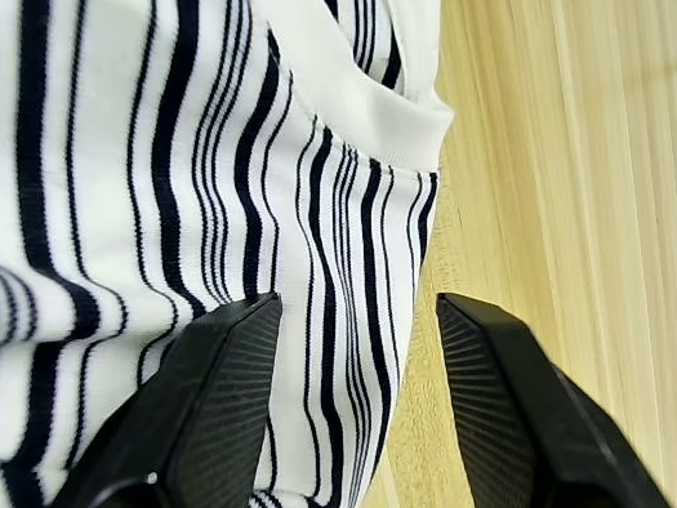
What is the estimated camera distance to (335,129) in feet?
0.394

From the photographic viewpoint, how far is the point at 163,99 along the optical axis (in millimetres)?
86

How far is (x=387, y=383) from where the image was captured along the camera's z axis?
4.97 inches

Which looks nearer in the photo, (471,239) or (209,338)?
(209,338)

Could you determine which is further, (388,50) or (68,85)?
(388,50)

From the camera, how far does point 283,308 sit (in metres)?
0.108

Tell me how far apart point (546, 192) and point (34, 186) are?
22.4 cm

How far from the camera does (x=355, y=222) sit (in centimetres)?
12.6

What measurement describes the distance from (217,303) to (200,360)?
2.7cm

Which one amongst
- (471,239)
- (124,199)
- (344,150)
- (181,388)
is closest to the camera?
(181,388)

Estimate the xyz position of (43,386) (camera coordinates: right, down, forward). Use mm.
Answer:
(-51, 23, 70)

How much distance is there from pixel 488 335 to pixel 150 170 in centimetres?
7.6

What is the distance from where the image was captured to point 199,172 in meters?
0.094

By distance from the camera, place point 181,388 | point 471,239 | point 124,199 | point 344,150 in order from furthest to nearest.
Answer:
1. point 471,239
2. point 344,150
3. point 124,199
4. point 181,388

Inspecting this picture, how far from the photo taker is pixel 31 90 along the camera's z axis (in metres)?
0.072

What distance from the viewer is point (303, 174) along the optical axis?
0.373 ft

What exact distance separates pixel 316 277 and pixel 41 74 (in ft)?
0.235

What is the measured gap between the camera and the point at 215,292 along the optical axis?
0.299ft

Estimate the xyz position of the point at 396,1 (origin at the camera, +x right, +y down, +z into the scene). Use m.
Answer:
(0.019, -0.080, 0.128)

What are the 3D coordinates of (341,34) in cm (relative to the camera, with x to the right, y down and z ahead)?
(0.1, -6.3, 11.6)

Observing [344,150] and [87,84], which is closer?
[87,84]

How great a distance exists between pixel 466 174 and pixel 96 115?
0.138m

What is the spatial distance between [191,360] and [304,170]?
0.216 feet
